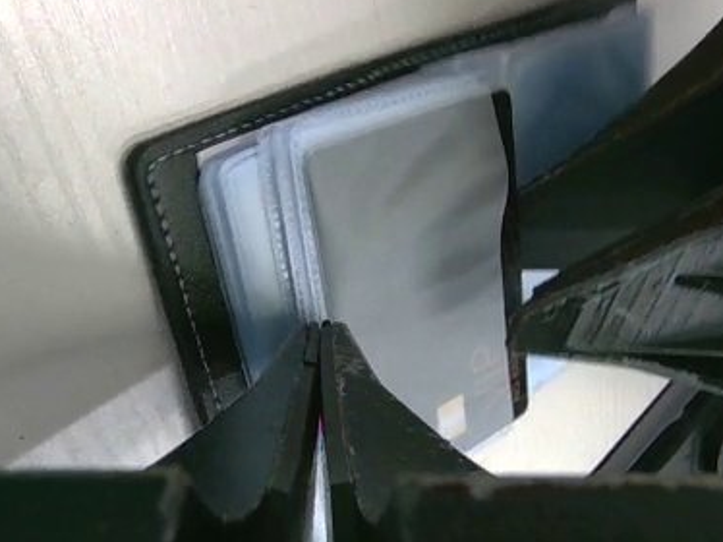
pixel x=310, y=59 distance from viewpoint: 14 centimetres
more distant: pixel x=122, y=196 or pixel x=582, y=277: Pixel x=582, y=277
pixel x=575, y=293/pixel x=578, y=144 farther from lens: Pixel x=578, y=144
